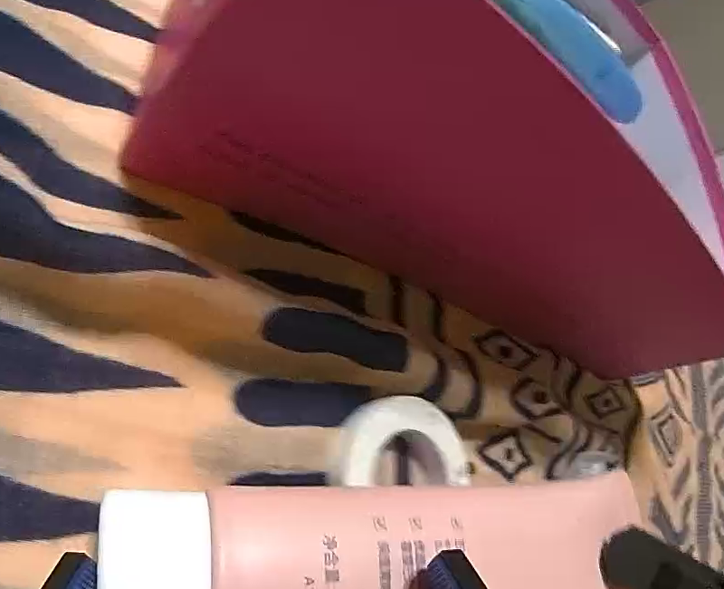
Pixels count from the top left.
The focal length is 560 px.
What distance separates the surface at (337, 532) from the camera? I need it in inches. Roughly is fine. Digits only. 4
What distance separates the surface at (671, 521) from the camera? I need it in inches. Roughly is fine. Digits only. 11
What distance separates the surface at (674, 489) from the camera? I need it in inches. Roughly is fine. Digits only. 11
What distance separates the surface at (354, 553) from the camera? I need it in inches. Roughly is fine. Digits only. 4
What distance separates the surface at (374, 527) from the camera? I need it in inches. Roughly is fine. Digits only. 4
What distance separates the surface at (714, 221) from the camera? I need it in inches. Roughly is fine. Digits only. 10
